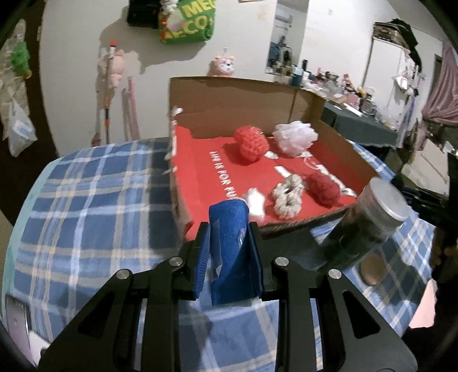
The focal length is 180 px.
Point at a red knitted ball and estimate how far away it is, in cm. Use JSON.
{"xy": [251, 142], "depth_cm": 29.8}
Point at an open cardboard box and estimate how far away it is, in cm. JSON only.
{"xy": [243, 97], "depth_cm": 33.8}
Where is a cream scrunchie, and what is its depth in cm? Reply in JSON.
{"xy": [287, 195], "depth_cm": 23.5}
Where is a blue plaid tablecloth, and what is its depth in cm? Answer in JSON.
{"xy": [86, 206], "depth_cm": 20.4}
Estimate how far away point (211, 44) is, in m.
0.90
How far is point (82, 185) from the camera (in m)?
0.23
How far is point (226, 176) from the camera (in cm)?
28.8
